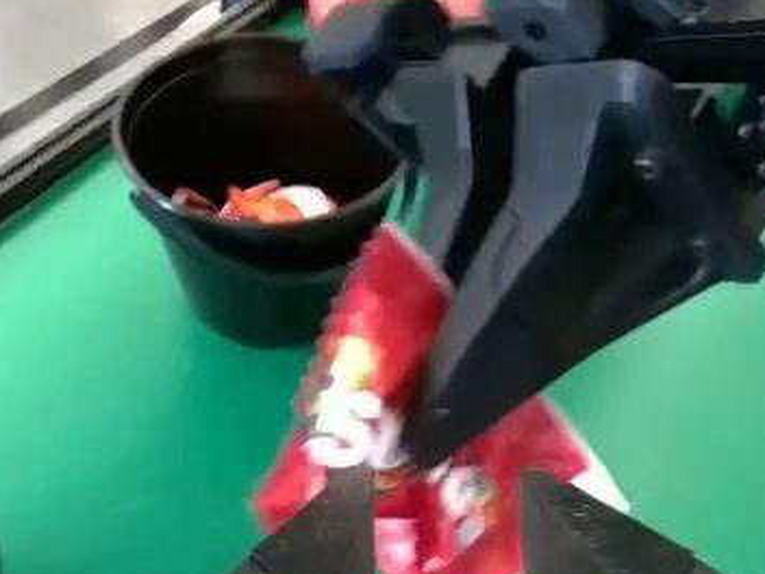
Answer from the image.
### How far are the fingers' ends from the red candy pack at (x=446, y=507)? (Unit: cm)
It's 4.2 cm.

